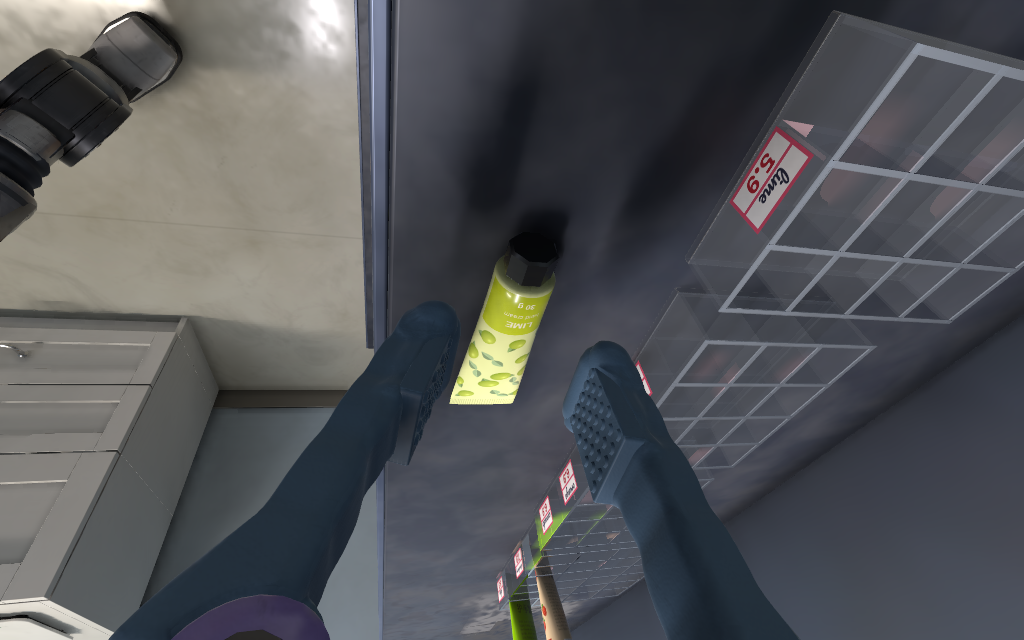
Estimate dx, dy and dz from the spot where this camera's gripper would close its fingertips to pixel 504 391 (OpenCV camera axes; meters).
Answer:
(-0.004, 0.023, 0.093)

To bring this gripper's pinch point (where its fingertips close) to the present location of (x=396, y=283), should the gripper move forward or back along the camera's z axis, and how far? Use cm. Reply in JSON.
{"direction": "forward", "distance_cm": 4.0}

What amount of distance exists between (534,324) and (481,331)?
23mm

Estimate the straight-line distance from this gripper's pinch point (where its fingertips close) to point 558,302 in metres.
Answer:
0.068

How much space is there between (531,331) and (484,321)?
19 millimetres

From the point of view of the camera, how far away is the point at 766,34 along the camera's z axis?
0.128 meters

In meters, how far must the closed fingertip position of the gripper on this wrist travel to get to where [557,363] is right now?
0.097

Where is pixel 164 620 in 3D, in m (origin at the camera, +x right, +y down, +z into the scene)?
(-0.039, 0.034, 0.050)

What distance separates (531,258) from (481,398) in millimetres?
106

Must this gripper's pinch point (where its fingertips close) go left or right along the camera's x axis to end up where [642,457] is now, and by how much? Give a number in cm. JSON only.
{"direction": "right", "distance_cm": 2.9}

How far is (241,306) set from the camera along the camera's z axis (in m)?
1.442

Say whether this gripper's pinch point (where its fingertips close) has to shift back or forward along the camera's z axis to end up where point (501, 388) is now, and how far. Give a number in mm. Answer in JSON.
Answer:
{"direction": "forward", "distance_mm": 88}

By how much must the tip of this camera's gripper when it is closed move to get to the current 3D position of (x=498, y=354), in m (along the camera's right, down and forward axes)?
(-0.006, 0.001, 0.054)

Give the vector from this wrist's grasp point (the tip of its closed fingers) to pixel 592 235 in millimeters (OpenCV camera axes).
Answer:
(30, -46, 37)

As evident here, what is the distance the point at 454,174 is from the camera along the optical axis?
145 mm

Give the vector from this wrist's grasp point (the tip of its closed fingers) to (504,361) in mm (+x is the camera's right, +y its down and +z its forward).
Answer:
(-4, 4, 59)

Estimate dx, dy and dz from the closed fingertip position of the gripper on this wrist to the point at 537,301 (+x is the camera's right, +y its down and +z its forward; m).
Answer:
(0.009, -0.020, 0.026)

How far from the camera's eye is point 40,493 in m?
1.015

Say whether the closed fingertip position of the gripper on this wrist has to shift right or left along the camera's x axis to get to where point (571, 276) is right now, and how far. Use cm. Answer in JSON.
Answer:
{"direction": "right", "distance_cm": 2.4}

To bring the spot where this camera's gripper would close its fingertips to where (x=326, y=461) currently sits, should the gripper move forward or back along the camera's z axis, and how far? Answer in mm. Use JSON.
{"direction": "back", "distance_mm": 61}
